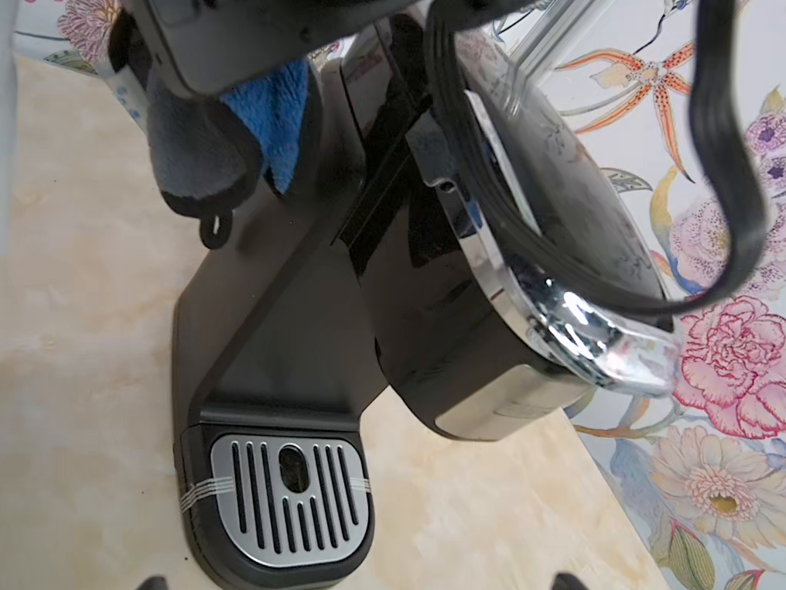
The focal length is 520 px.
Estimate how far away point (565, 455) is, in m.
0.539
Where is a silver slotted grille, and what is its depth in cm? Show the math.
Position in the image: (290, 527)
Opposite edges: (185, 497), (368, 506)
Size in the image = √((368 - 185)² + (506 - 497)²) = 183 px
Real size ≈ 10.7 cm
Depth = focal length · real size / size in the image = 520 · 10.7 / 183 = 30.4 cm
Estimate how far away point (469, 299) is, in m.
0.159
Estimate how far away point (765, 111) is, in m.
0.527
